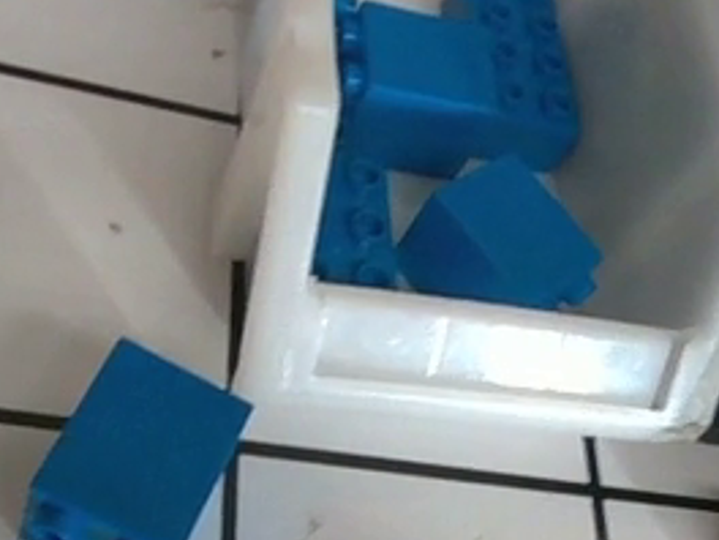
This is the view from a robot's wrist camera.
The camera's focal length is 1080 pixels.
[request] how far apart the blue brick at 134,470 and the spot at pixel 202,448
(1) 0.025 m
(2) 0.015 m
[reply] 2
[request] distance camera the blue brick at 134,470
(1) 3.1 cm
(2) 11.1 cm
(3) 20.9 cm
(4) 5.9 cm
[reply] 3
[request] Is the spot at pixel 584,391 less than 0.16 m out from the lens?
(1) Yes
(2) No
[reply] 2
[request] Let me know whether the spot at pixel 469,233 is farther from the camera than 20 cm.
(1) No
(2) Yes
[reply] 2
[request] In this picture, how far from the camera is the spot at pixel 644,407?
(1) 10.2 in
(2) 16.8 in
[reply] 1
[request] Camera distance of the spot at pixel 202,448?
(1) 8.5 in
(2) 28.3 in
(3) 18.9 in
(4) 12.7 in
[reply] 1
